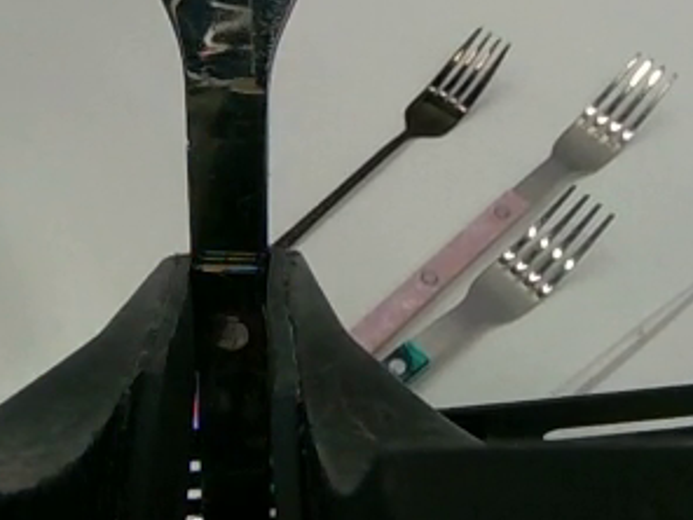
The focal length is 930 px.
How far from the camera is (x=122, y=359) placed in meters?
0.099

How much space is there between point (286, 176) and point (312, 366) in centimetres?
31.8

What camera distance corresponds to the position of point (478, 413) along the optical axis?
0.617ft

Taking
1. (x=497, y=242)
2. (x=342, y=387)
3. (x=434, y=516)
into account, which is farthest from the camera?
(x=497, y=242)

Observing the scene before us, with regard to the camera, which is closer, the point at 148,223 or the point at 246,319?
the point at 246,319

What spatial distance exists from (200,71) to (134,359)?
0.044 meters

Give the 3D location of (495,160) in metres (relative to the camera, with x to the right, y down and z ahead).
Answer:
(0.067, -0.046, 0.423)

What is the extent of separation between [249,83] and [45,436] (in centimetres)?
6.2

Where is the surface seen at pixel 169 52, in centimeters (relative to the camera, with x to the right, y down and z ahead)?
(-8.8, -10.3, 44.9)

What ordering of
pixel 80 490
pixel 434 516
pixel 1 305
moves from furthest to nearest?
1. pixel 1 305
2. pixel 80 490
3. pixel 434 516

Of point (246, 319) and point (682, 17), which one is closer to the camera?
point (246, 319)

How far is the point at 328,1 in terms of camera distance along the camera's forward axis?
0.475 metres

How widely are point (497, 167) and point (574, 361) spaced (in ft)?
0.317

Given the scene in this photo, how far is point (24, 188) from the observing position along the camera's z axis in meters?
0.399

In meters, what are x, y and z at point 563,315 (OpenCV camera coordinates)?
(0.086, 0.021, 0.382)

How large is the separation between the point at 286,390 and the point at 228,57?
0.052m

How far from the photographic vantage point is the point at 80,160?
1.341ft

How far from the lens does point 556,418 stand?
19.4 centimetres

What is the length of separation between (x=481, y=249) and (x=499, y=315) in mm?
29

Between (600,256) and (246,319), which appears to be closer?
(246,319)

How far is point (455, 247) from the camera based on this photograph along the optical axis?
15.37 inches

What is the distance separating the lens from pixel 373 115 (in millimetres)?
433

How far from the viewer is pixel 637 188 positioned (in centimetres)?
42.0
